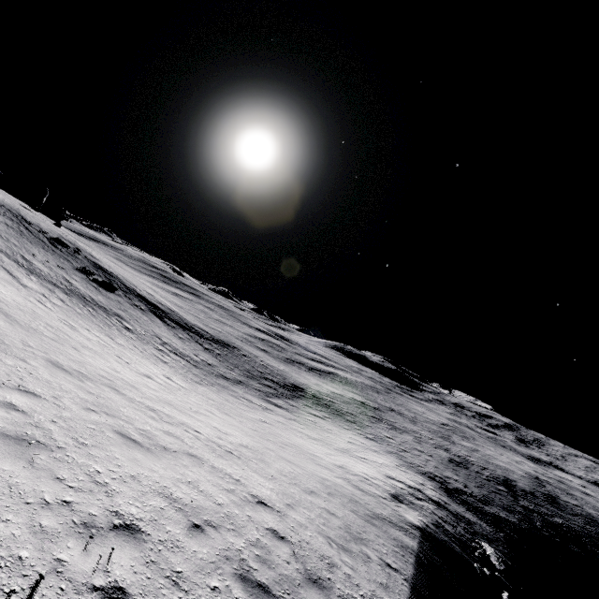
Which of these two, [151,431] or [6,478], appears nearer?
[6,478]

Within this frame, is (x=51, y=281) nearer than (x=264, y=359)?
Yes

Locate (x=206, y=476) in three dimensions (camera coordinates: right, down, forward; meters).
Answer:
(-2.26, 4.30, 7.27)

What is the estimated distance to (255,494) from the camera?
7.88 metres

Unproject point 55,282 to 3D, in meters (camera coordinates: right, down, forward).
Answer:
(-19.78, -1.40, 24.30)

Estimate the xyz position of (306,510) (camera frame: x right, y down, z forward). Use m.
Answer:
(0.21, 6.37, 9.04)

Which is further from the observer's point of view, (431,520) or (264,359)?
(264,359)

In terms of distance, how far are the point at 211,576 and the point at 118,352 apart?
634 inches

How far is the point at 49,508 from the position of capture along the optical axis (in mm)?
3732

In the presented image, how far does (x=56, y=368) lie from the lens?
348 inches

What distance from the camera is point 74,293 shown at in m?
25.2

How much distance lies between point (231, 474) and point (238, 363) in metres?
33.3

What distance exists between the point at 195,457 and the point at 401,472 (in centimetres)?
2452

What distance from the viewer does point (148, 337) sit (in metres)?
28.9

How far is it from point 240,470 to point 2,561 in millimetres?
6784

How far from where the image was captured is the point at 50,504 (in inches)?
150

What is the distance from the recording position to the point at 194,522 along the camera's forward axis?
17.2 feet

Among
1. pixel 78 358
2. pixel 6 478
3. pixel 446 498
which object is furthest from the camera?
pixel 446 498

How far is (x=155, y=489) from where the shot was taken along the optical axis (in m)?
5.47

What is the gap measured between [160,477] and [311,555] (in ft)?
12.5

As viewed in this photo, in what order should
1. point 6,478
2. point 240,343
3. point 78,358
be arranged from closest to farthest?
1. point 6,478
2. point 78,358
3. point 240,343

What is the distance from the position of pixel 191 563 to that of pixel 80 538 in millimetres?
1607

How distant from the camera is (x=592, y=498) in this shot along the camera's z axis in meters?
59.8
